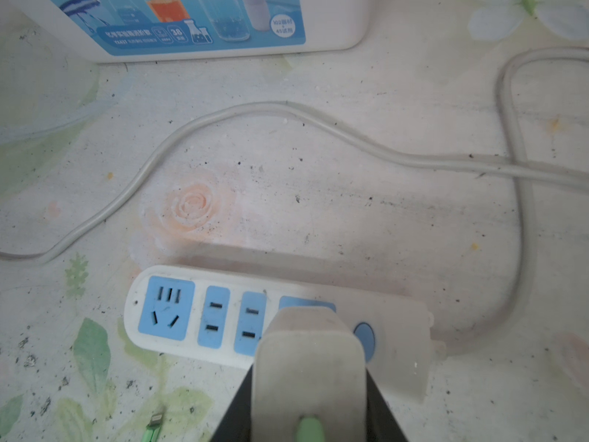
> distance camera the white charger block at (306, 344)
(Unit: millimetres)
The camera is 75 millimetres from the white charger block at (306, 344).
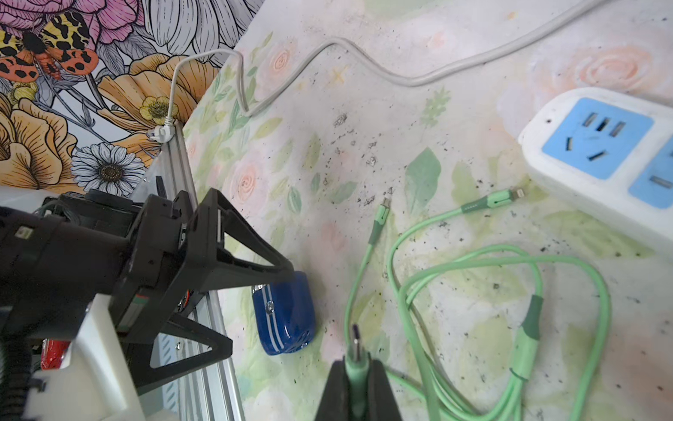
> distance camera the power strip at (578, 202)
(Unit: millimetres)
The camera is 148 millimetres from the power strip at (578, 202).
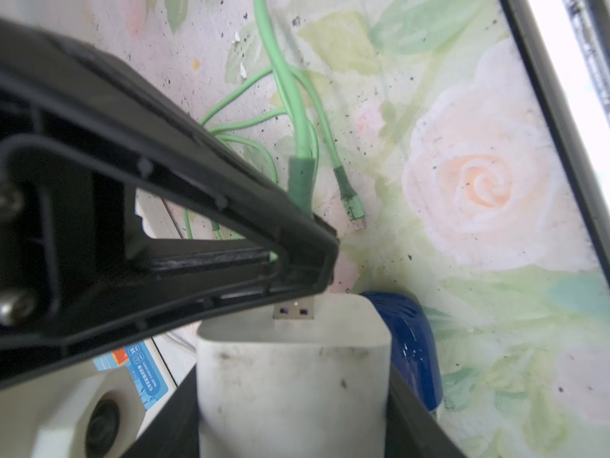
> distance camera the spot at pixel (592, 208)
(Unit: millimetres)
The camera is 109 millimetres from the spot at pixel (592, 208).
